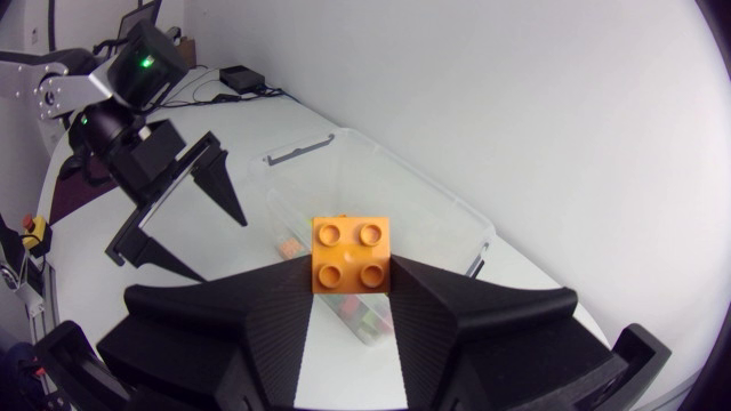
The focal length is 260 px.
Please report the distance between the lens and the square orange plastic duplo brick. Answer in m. 0.098 m
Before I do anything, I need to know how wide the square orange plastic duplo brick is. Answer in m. 0.030 m
